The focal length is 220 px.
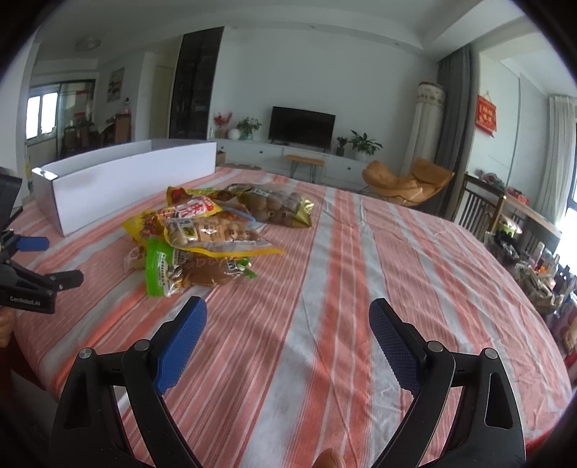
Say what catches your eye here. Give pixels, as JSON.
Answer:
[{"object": "red wall hanging", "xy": [487, 116]}]

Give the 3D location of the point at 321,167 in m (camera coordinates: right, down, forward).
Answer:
(0.468, -0.937, 2.762)

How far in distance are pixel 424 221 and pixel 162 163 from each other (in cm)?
70.8

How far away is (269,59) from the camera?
2460 millimetres

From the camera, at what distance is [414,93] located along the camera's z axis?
2185mm

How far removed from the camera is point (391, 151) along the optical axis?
2.615 meters

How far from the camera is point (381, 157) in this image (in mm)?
2688

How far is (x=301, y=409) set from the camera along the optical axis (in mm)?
128

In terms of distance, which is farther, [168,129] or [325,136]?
[168,129]

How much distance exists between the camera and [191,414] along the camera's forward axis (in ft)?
0.357

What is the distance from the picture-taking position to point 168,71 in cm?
311.3

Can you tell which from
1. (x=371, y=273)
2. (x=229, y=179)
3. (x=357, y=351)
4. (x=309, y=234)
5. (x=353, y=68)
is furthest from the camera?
(x=353, y=68)

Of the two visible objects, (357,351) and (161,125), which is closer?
(357,351)

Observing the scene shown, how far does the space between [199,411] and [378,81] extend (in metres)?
3.406

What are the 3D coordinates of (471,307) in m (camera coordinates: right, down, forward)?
(0.278, 0.102, 0.236)

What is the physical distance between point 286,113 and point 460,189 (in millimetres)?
2432

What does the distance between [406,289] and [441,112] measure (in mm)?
2886

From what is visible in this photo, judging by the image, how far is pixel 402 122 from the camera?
2.422 metres
